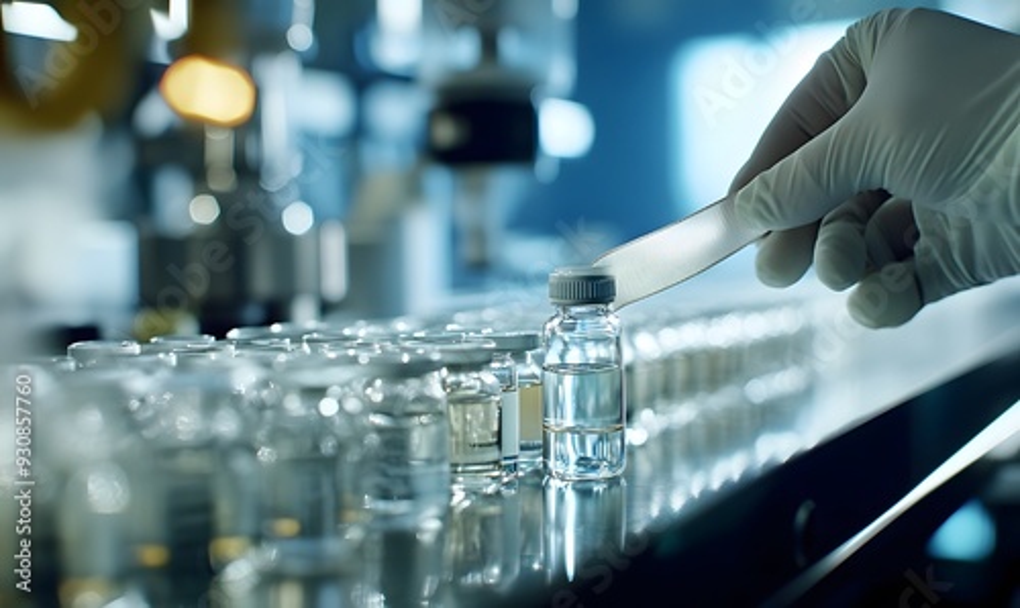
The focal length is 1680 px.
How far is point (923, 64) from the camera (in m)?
0.46
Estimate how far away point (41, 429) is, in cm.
36.1
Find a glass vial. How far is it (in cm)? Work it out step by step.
Position in the image: (582, 378)
Endpoints: (580, 268), (584, 478)
Size in pixels = √((584 - 580)² + (478 - 268)²) = 210 px
Physical size ≈ 5.5 cm
Depth = focal length · physical size / size in pixels = 1680 · 5.5 / 210 = 44.0 cm
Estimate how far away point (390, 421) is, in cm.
39.7
